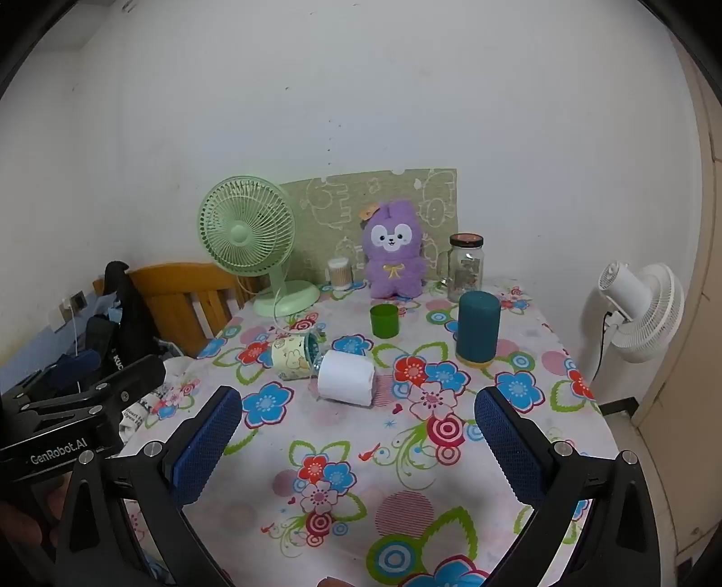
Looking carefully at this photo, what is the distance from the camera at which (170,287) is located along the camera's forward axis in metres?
0.801

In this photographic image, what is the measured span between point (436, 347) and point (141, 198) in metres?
1.021

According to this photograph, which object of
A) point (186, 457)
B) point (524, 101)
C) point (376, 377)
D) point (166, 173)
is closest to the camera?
point (186, 457)

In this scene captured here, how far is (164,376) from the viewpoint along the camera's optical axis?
0.131 metres

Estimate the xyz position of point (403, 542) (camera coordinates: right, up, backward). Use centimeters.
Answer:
(4.2, -21.9, -19.0)

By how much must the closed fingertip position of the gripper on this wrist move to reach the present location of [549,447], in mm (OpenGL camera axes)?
(60, -7, 65)

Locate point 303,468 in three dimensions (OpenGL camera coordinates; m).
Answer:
(-0.065, -0.184, -0.280)

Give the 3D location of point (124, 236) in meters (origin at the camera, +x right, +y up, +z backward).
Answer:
(-0.906, 0.280, -0.764)

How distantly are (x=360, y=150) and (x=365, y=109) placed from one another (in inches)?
4.23

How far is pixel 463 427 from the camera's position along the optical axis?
11.96 inches

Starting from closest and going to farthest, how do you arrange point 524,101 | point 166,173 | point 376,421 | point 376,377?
point 376,421 < point 376,377 < point 524,101 < point 166,173

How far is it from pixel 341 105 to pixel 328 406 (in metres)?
0.634

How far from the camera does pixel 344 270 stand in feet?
2.253

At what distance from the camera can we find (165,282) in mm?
795

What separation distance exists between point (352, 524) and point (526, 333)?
425 mm

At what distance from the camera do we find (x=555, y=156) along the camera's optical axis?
49.2cm

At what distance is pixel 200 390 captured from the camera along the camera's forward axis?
0.413m

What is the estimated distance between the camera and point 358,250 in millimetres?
701

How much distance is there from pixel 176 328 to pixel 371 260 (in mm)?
791

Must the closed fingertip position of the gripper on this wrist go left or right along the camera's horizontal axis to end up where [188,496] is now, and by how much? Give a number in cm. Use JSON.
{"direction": "left", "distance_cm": 5.3}

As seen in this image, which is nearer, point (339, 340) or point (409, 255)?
point (339, 340)

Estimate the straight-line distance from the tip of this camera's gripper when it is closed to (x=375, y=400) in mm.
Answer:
255

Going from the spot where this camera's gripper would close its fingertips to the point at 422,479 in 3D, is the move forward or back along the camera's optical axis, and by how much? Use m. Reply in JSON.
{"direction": "forward", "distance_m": 0.122}

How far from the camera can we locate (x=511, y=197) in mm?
571

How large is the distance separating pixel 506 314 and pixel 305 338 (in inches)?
15.72

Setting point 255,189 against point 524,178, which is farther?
point 524,178
